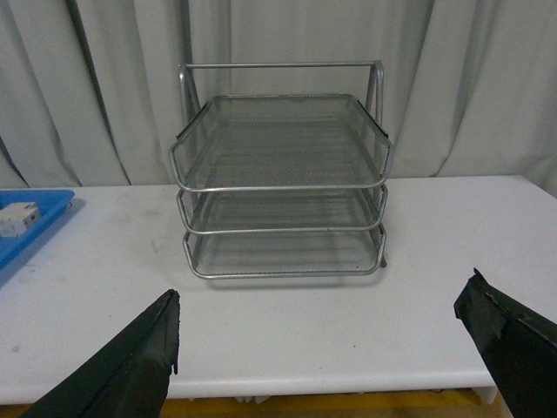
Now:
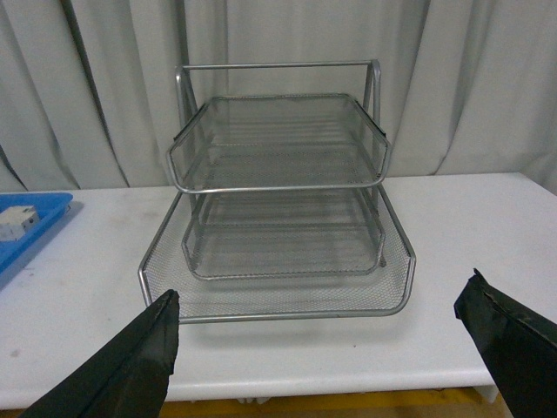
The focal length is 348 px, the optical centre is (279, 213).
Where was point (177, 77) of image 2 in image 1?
[181, 76]
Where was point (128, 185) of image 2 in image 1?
[129, 183]
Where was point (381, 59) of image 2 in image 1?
[384, 61]
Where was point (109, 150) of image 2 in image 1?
[111, 147]
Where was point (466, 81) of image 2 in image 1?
[469, 83]
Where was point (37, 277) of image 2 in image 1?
[38, 273]
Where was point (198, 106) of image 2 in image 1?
[201, 105]
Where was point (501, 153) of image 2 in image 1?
[503, 156]
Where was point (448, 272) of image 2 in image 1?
[448, 273]
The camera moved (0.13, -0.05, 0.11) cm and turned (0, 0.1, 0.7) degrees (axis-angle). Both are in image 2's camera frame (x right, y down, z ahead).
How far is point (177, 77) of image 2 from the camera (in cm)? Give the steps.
Same point in image 1: (181, 76)
Lens distortion: small
Corrected for the turn = (181, 76) rotated by (0, -0.1, -0.7) degrees = (179, 77)
Disparity in x = 179 - 177 = 2 px, too small to triangulate
Depth by eye ≈ 55.4 cm
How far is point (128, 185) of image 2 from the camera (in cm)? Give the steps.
Same point in image 1: (129, 183)
Lens distortion: small
Corrected for the turn = (129, 183) rotated by (0, -0.1, -0.7) degrees = (128, 185)
Disparity in x = 128 - 128 = 0 px, too small to triangulate
Depth by eye ≈ 73.7 cm
